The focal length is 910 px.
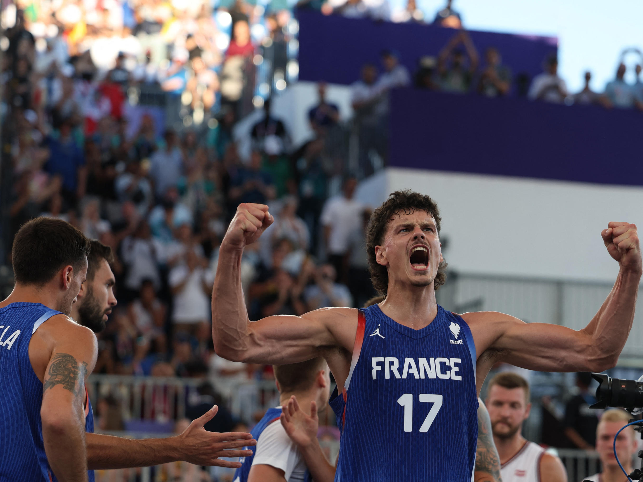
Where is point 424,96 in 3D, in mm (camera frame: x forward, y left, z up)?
(15287, -1725, 2411)

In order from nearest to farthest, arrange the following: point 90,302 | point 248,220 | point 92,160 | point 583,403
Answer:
point 248,220 → point 90,302 → point 583,403 → point 92,160

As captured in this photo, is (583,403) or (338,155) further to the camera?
(338,155)

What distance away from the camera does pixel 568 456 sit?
1044 centimetres

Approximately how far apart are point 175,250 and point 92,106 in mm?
4558

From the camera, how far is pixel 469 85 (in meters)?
16.0

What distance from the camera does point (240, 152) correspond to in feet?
58.7

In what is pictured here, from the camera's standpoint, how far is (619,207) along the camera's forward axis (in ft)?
52.1

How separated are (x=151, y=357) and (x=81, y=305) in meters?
6.29

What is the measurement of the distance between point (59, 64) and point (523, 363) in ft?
44.1

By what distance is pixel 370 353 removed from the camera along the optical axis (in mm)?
4043

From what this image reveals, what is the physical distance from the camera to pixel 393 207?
4.49m

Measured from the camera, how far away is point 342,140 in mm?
16524

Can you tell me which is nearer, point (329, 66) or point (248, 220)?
point (248, 220)

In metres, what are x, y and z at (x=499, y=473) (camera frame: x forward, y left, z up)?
(4.69, -0.91, -1.19)

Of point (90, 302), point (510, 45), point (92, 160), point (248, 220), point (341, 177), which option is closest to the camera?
point (248, 220)

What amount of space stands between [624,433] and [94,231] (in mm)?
7651

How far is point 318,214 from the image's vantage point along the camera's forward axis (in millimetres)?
15618

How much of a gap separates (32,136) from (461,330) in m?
10.8

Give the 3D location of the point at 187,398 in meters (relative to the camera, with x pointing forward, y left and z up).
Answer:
(10.62, 1.55, -1.83)

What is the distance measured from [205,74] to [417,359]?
1678 cm

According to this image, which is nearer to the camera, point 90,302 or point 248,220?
point 248,220

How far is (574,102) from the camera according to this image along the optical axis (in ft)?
52.3
